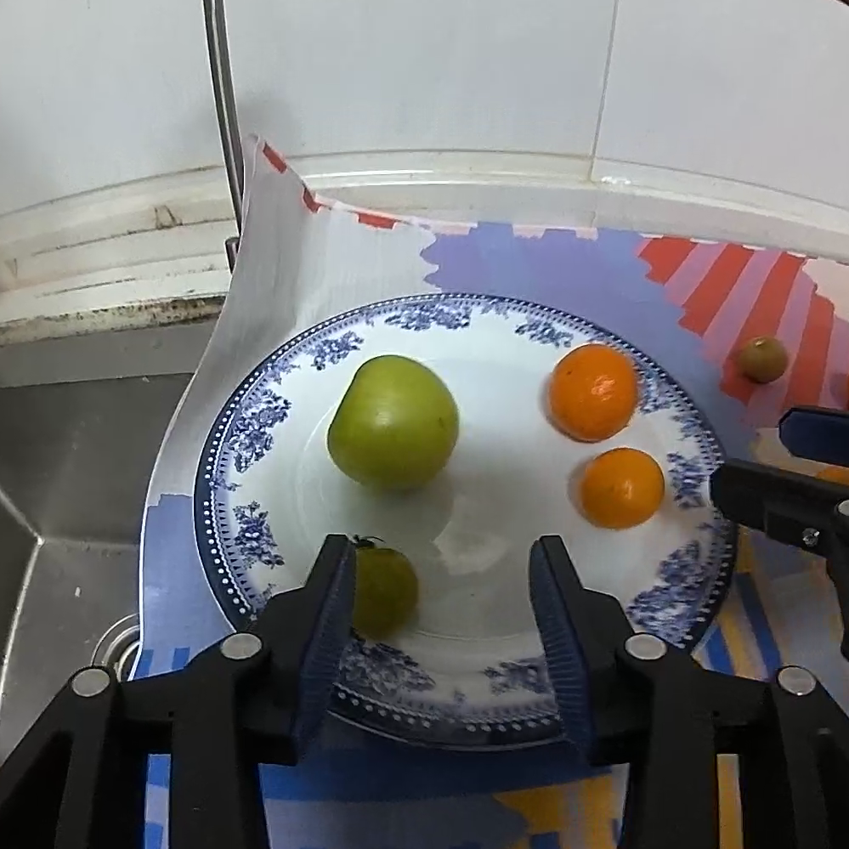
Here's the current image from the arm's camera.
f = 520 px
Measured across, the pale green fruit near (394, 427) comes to 0.043 metres.
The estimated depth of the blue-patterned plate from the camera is 0.148 metres.
